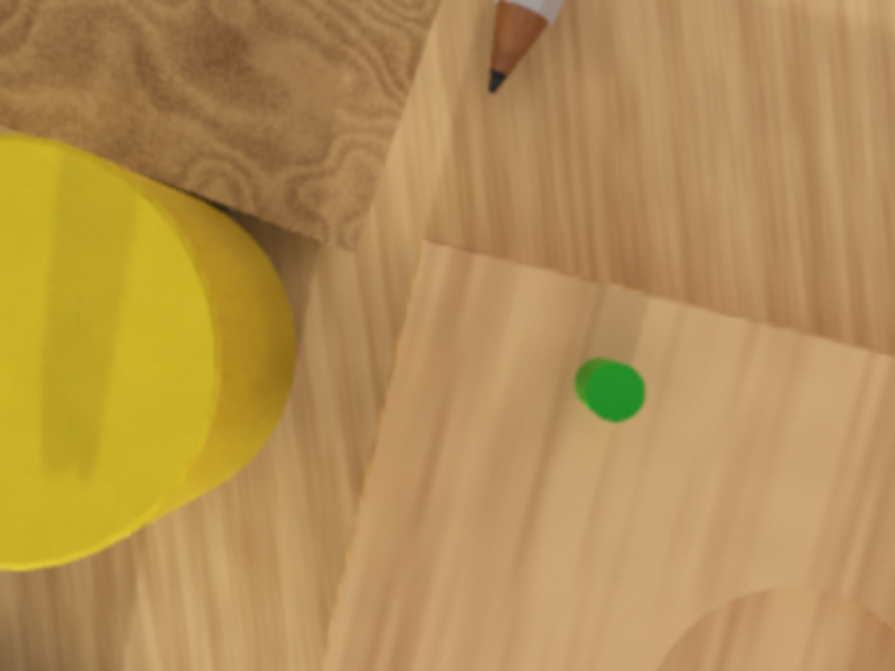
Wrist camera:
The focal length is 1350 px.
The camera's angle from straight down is 2 deg.
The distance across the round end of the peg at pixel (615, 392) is 0.8 cm.
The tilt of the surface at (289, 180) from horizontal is 48 deg.
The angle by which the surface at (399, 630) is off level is 0 deg.
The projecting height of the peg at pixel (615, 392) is 2.9 cm.
